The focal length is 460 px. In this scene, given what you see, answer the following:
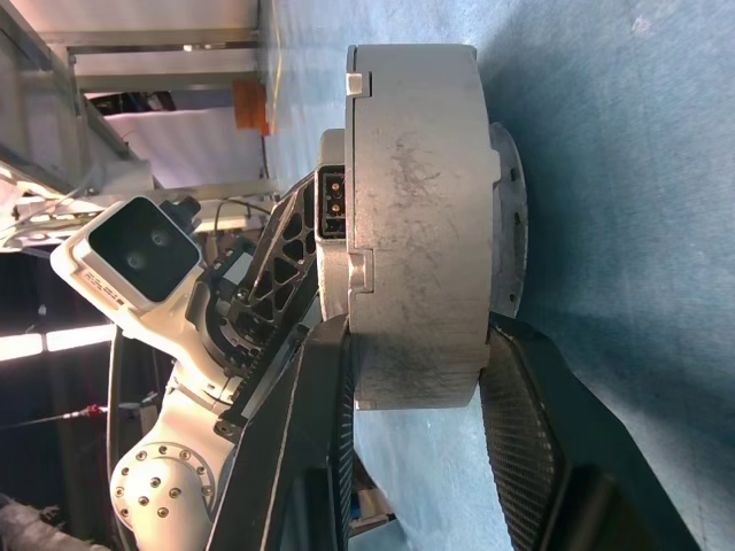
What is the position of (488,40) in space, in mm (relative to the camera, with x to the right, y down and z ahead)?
(33, -63, 120)

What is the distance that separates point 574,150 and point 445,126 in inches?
1.19

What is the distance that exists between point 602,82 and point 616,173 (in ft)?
0.058

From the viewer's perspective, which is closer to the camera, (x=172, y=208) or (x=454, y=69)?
(x=454, y=69)

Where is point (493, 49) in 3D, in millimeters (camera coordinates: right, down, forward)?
(34, -59, 118)

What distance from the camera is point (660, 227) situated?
0.077 metres

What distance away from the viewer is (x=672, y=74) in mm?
71

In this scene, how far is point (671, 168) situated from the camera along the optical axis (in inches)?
2.90

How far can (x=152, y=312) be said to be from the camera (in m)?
0.200

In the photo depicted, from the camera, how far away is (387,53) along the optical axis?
0.096m

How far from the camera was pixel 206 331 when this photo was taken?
0.658 feet

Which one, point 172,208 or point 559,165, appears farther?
point 172,208

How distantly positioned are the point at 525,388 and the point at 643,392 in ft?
0.105

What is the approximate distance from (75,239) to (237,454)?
0.591ft

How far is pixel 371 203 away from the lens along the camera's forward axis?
0.082m

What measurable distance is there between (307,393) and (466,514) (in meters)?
0.135

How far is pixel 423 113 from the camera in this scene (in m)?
0.086

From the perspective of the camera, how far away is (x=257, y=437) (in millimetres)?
65

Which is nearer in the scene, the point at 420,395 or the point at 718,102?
the point at 718,102

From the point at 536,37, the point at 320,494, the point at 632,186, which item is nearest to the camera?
the point at 320,494

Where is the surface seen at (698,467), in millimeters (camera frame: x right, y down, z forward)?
(56, 32, 75)

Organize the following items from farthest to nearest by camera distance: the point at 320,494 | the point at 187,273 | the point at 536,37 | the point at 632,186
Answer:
the point at 187,273, the point at 536,37, the point at 632,186, the point at 320,494
